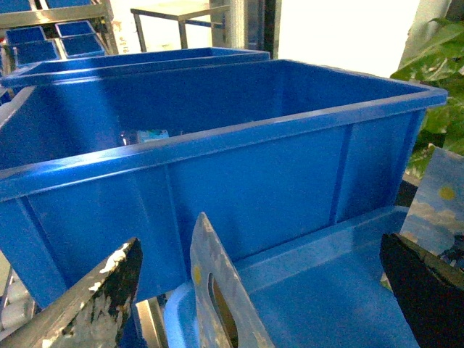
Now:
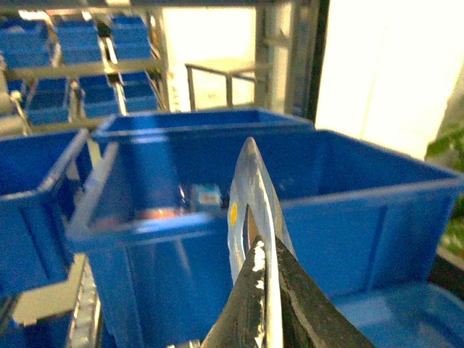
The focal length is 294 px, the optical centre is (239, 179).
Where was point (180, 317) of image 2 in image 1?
hidden
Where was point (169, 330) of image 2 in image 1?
hidden
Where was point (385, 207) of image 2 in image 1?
[350, 127]
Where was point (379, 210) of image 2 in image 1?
[343, 129]
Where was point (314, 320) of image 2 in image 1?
on the gripper
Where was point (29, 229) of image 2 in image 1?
out of view
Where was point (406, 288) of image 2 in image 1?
[374, 215]
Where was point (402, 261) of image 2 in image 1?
[369, 187]
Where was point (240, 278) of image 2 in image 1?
on the gripper
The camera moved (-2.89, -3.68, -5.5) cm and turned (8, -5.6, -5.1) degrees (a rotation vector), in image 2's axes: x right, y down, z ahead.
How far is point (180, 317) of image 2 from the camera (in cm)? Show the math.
Same point in image 1: hidden, so can't triangulate
Depth by eye: about 31.9 cm
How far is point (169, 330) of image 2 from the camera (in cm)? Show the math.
Same point in image 1: hidden, so can't triangulate
Depth by eye: about 32.3 cm
